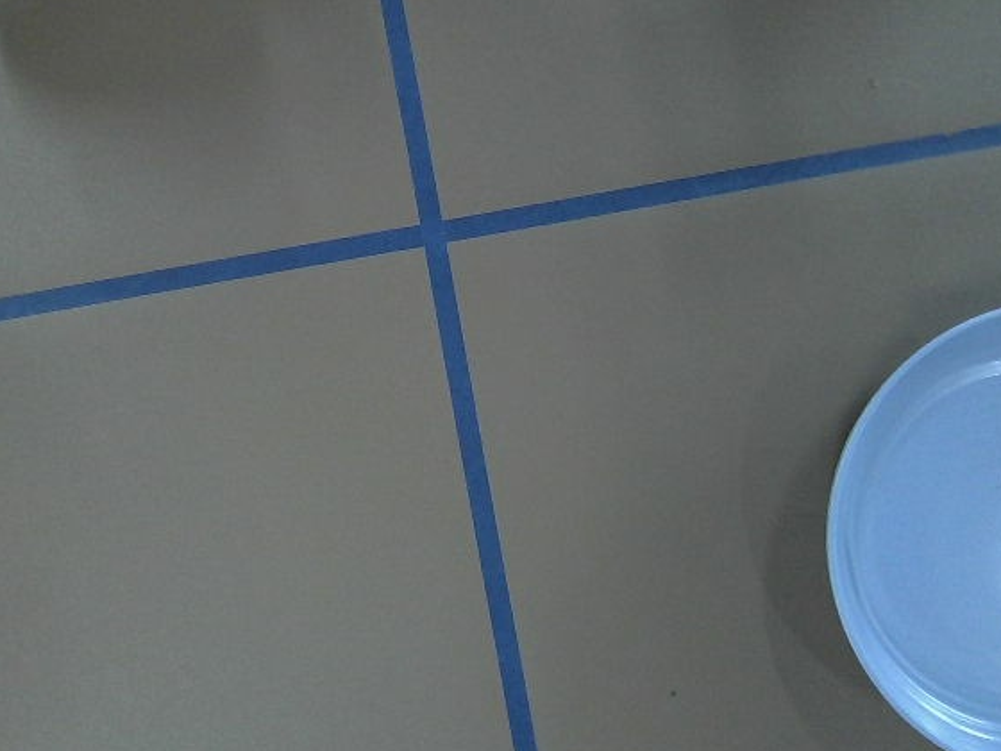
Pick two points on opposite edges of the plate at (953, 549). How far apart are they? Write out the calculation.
Physical span ≈ 16.4 cm
Edges: (925, 345), (925, 735)
Span in the image = 735 - 345 = 390 px
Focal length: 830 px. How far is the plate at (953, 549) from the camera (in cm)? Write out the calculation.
Distance = focal length · physical span / span in the image = 830 · 16.4 / 390 = 34.9 cm
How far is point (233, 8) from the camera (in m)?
0.36
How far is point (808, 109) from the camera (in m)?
0.36
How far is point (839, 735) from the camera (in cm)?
36.4
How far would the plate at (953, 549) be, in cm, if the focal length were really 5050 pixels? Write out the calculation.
Distance = focal length · physical span / span in the image = 5050 · 16.4 / 390 = 212.4 cm
